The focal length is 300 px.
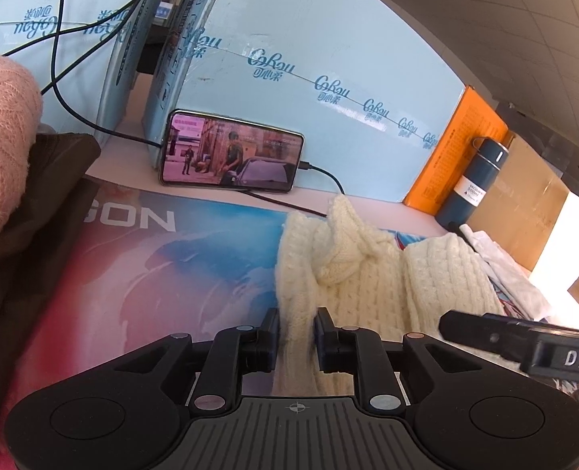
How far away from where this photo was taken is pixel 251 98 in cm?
28.6

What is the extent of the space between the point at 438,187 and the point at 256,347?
0.605 metres

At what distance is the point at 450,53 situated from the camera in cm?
381.0

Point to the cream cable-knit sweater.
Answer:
(377, 282)

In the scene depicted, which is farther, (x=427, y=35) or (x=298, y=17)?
(x=427, y=35)

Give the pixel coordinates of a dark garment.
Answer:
(24, 215)

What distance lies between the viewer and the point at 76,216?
15.2 centimetres

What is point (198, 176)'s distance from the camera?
0.289m

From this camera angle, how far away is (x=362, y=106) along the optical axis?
364 millimetres

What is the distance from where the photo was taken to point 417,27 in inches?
136.12

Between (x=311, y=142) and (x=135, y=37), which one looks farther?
(x=311, y=142)

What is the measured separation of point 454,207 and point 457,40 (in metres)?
4.456

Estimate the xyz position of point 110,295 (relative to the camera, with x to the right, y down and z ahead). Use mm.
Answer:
(-103, 34, 147)

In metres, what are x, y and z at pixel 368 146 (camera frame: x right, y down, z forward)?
(0.115, -0.130, 0.418)

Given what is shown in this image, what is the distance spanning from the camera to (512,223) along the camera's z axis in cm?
63.2

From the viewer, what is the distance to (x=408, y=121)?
0.428 meters

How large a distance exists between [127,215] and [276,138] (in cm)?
18.4

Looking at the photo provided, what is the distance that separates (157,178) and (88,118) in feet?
0.319

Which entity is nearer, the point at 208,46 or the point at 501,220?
the point at 208,46
